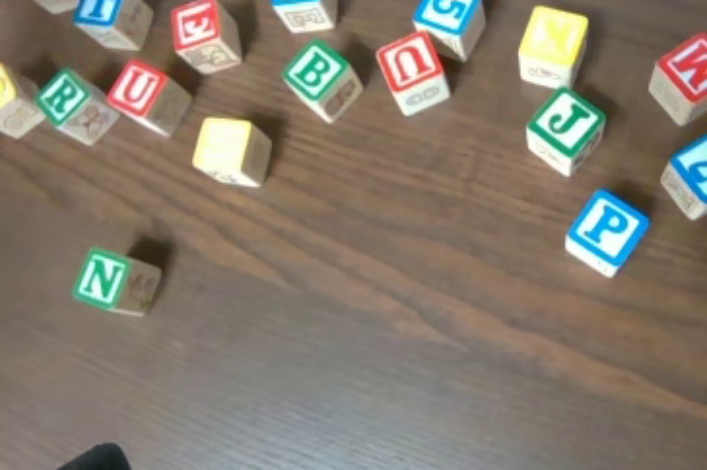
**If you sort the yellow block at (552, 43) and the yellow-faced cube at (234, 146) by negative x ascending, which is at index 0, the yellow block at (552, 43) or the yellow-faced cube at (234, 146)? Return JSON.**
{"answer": "the yellow block"}

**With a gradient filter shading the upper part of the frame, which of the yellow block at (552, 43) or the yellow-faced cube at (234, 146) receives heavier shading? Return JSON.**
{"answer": "the yellow block"}

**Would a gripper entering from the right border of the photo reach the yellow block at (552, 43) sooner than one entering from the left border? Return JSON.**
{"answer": "yes"}

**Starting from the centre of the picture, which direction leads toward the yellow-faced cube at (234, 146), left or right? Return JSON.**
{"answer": "left"}

